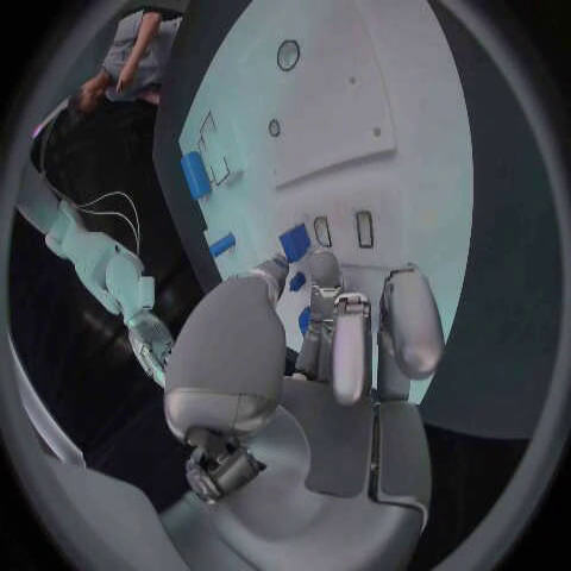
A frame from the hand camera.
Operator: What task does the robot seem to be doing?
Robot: Picking up a blue block, perhaps for a shape-sorting board
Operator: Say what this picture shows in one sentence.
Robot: A fisheye view shows a grey robot hand with its fingers around a blue block, above a pale table with a white board and other blue pieces.
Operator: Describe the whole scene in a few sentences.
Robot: A grey robotic hand reaches over a pale table where several blue pieces lie near a white board with holes of different shapes. Another robot arm, light in colour with cables, is on the left against a dark floor. Part of a person in a light top can be seen in the top left corner.
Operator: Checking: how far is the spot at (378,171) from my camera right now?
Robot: Approximately 9.2cm.
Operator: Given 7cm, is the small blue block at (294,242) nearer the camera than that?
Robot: Nope.
